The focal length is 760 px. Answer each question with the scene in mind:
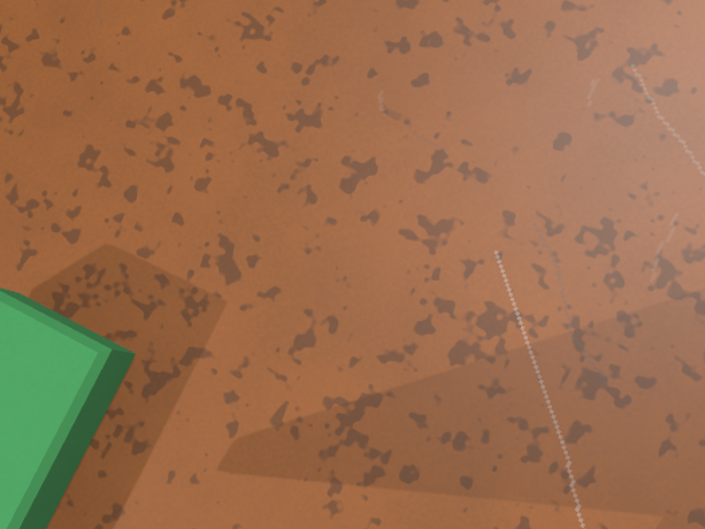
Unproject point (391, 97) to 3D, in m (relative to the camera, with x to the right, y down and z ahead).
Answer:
(0.008, -0.033, 0.152)

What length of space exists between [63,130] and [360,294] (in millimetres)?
72

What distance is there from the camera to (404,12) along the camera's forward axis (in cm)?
15.5

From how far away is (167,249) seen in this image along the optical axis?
0.151 metres

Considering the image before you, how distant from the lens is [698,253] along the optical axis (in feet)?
0.463

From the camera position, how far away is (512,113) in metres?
0.149

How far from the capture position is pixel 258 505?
0.140 metres

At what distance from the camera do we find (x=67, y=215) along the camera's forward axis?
0.507 feet

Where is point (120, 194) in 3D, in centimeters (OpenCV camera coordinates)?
(-4.8, -1.4, 15.4)

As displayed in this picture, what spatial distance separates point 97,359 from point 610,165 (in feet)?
0.333

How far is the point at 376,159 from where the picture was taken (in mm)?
150

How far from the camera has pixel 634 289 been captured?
0.141 metres

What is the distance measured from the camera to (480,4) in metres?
0.154

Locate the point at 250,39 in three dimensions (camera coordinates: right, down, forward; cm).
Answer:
(-2.1, -4.7, 15.8)

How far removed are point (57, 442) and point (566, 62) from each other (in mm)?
119
